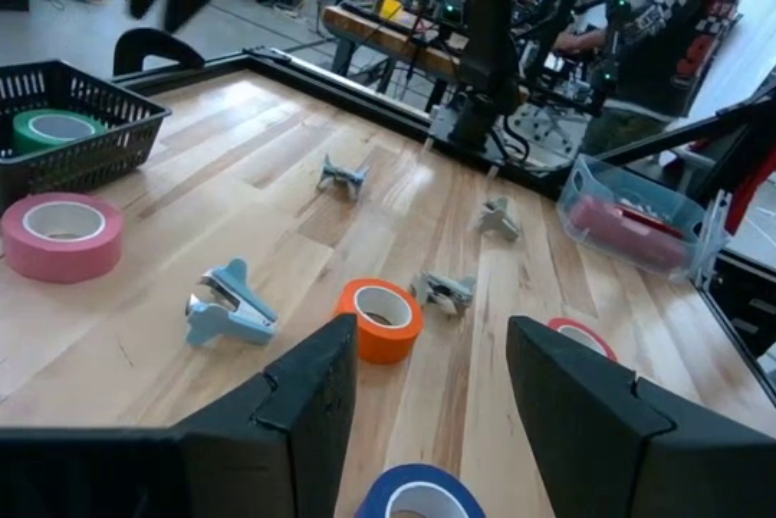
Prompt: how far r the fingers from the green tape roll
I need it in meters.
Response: 0.405 m

